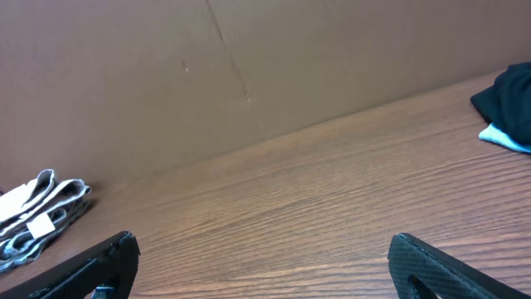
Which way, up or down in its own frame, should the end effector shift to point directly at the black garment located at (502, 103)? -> Down
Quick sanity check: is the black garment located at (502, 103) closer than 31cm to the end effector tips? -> No
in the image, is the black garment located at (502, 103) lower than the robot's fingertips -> No
